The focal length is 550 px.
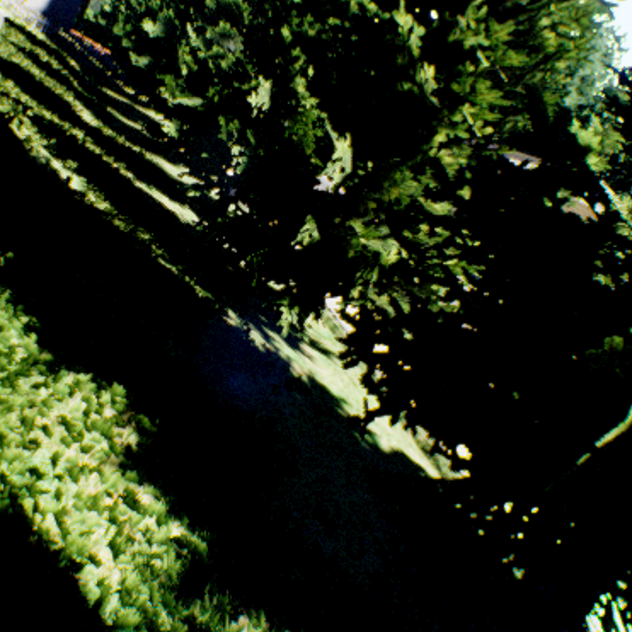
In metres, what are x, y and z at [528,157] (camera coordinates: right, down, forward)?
(18.78, -14.66, 51.48)

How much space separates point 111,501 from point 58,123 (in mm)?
11630

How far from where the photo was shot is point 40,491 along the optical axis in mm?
2779

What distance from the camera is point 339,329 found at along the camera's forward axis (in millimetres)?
11260

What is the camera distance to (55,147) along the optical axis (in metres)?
8.77

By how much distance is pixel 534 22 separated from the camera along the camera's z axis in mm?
7745

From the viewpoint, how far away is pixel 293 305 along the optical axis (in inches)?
332

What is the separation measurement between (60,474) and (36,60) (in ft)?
69.7

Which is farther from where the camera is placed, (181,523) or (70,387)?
(70,387)

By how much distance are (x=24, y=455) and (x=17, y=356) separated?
2.79 feet

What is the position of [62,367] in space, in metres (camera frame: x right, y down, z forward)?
(-1.86, 0.37, 3.81)

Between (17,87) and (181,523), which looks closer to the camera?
(181,523)

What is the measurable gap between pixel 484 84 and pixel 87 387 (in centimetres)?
649

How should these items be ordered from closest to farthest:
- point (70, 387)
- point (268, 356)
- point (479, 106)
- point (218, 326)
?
point (70, 387) < point (218, 326) < point (268, 356) < point (479, 106)

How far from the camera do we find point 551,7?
7144 mm

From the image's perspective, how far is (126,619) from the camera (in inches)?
102

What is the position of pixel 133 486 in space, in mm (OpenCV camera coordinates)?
(-1147, 1037, 3394)

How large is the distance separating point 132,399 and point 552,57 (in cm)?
711

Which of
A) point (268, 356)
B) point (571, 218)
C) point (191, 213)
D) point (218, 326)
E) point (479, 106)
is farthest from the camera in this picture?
point (191, 213)

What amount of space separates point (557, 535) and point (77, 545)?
2919mm

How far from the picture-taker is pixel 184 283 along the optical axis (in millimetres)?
7460

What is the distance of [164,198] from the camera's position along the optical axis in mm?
12328
